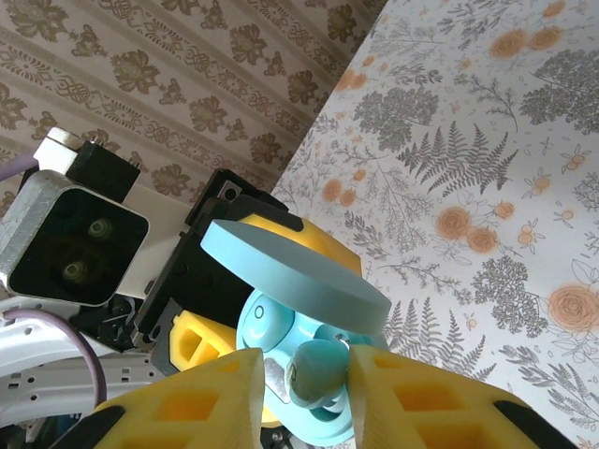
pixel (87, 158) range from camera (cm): 13.8
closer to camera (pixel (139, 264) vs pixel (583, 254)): pixel (139, 264)
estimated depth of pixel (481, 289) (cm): 38.5
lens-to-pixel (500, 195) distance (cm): 40.3
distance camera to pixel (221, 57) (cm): 62.9
